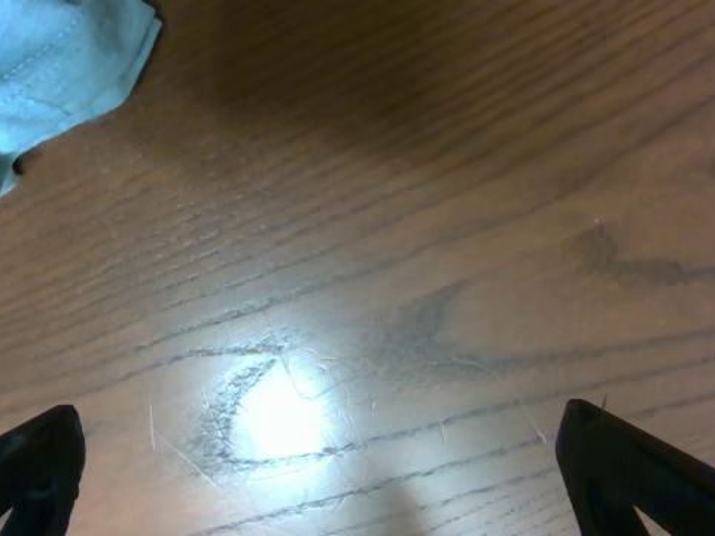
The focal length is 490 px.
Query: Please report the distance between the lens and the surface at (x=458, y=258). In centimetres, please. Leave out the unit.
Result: 18
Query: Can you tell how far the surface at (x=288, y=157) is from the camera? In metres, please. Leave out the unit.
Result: 0.17
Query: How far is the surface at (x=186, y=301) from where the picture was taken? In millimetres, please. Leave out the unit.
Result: 180
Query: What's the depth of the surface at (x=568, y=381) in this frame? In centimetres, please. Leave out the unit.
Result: 20
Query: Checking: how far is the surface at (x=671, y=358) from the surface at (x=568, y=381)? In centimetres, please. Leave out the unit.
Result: 4
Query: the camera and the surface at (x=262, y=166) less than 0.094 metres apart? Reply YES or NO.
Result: NO
